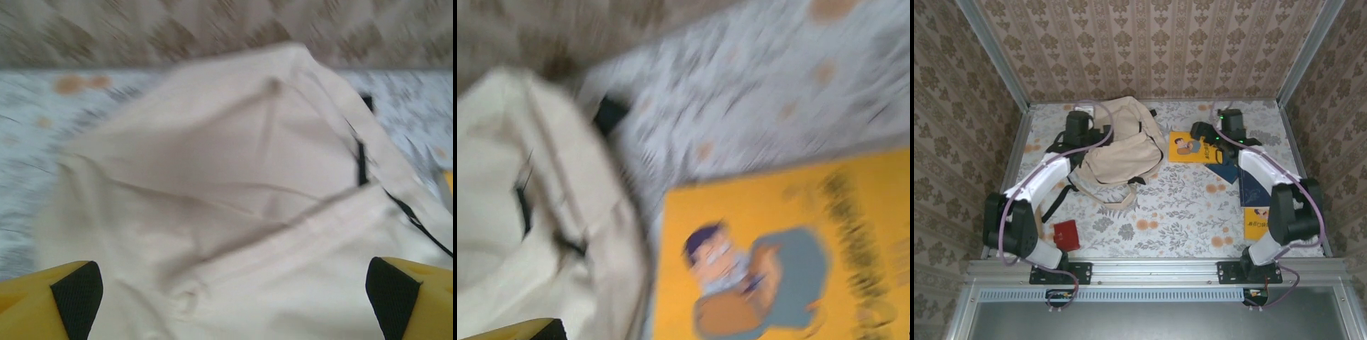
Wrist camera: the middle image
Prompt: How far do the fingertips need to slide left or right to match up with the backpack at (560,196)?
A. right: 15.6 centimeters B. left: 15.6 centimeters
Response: B

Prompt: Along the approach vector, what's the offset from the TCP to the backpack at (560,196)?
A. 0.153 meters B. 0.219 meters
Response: B

